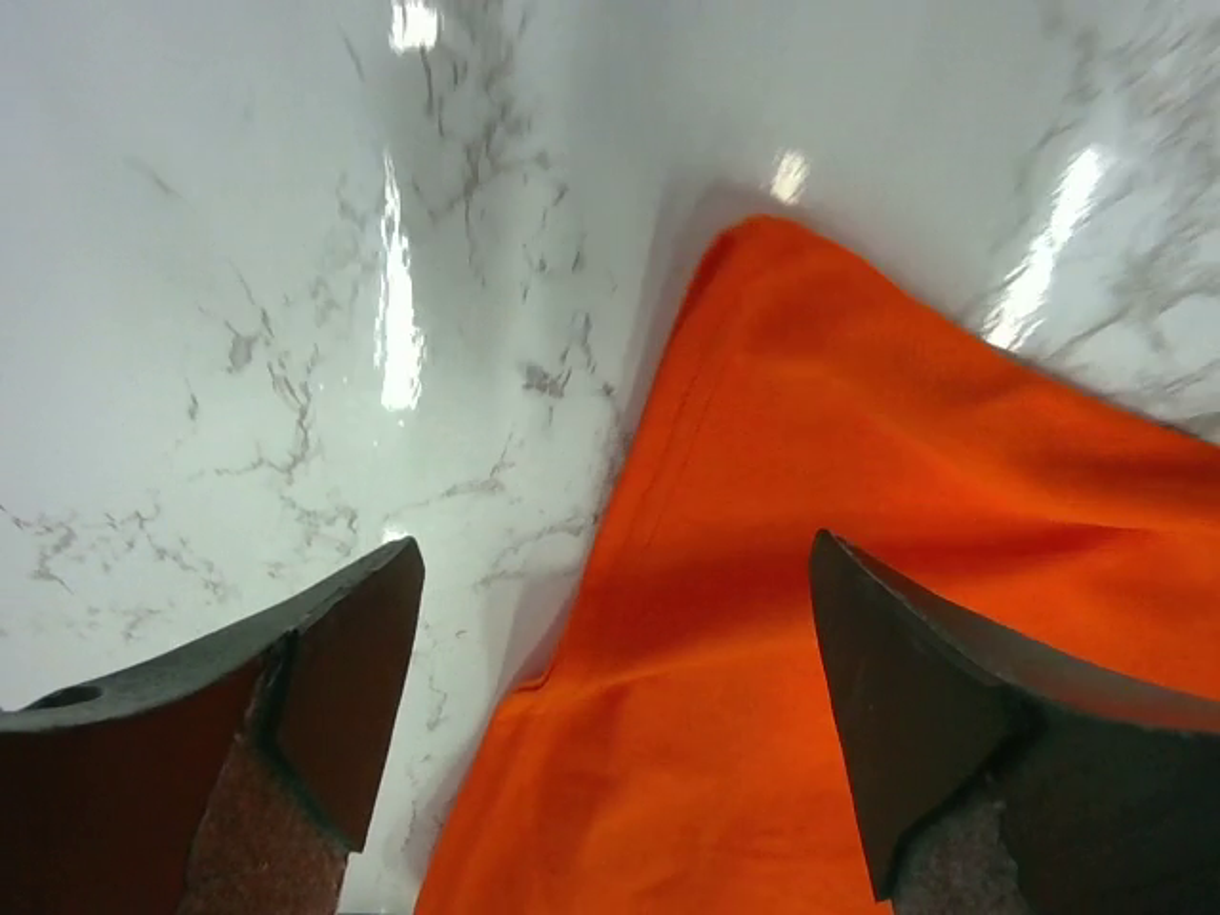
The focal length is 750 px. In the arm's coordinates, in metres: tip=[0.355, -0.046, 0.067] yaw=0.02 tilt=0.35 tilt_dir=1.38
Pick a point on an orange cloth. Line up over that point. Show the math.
Orange cloth: at (662, 776)
Going straight down, the gripper lands at: (598, 425)
Error right in the image ≈ 0.020 m
Error up in the image ≈ -0.147 m
Image right, in the arm's axes = (cos(yaw), sin(yaw)) = (cos(0.02), sin(0.02)) = (1.000, 0.020)
Image up, in the arm's axes = (-sin(yaw), cos(yaw)) = (-0.020, 1.000)
Move = error right × image right + error up × image up = 0.020 × (1.000, 0.020) + (-0.147) × (-0.020, 1.000) = (0.023, -0.147) m
New position = tip + move = (0.355, -0.046) + (0.023, -0.147) = (0.378, -0.193) m
Length of the move = √(0.023² + (-0.147)²) = 0.149 m
Lined up before moving (within 0.02 m)? 0.149 ≥ 0.02, so no
